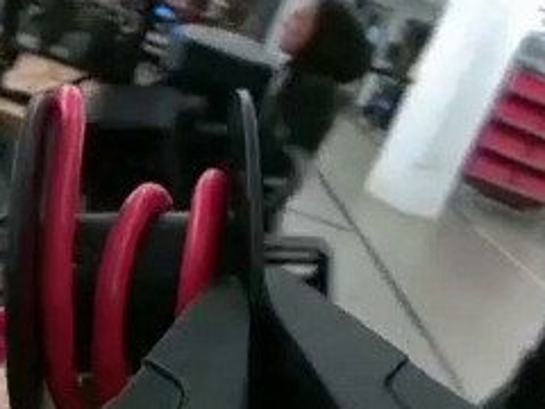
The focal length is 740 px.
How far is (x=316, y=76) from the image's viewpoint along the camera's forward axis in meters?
2.53

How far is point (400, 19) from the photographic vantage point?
18.312 feet

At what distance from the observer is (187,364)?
2.88 inches

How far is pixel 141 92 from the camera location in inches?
13.24

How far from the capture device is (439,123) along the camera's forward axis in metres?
5.40

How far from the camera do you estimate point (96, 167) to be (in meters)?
0.33

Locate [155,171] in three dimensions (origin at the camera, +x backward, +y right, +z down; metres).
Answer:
(-0.331, -0.054, -0.015)

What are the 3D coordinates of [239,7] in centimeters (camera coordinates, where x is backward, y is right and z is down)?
(-538.7, -25.2, -145.0)

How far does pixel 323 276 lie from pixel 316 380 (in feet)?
0.81

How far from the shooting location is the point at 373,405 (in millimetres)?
67

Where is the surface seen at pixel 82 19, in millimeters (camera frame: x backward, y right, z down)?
(-3251, -867, -846)

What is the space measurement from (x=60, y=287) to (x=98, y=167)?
0.741 ft

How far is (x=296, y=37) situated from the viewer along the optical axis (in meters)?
2.54

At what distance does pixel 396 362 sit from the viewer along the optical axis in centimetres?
7.6

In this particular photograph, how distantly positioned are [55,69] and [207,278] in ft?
9.19
